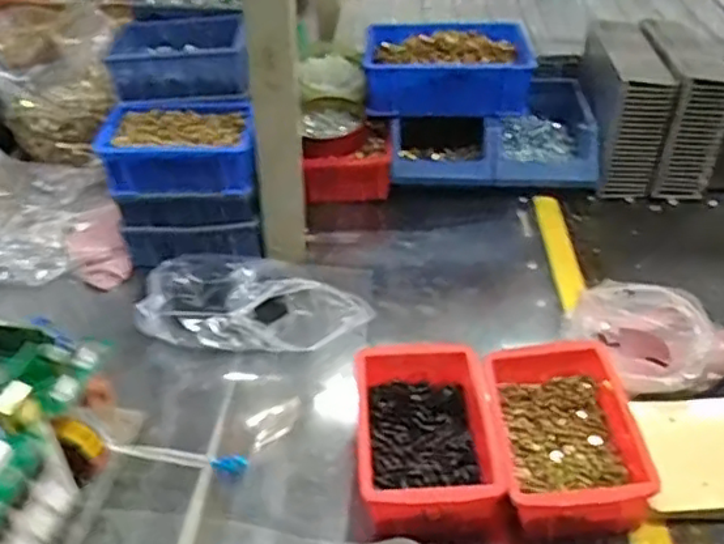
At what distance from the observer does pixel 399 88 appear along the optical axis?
2.775 feet

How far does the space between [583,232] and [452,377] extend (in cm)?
30.8

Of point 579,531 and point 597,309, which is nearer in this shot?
point 579,531

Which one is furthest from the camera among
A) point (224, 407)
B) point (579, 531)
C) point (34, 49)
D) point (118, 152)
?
point (34, 49)

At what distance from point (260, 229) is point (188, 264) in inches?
3.60

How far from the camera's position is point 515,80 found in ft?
2.746

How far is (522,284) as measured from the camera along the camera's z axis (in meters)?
0.731

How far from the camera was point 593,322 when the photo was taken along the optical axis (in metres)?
0.668

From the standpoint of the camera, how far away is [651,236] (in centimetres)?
82.2

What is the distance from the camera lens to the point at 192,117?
0.741m

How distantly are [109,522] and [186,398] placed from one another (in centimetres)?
12.7

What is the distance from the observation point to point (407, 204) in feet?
2.854

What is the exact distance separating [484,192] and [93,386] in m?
0.508

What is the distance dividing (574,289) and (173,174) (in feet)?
1.330

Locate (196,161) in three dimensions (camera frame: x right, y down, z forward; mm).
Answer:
(-157, -105, 689)

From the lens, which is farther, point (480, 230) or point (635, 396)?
point (480, 230)

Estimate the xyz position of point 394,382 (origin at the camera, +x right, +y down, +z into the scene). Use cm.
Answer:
(2.6, 9.0, 59.4)

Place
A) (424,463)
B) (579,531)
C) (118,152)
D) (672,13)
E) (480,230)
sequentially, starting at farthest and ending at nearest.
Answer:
(672,13) > (480,230) > (118,152) > (424,463) > (579,531)

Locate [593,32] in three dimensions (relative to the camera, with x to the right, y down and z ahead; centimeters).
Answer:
(28.3, -29.2, 88.7)

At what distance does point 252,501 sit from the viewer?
1.745ft

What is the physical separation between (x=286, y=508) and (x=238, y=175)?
1.050 feet

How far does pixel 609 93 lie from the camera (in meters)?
0.825
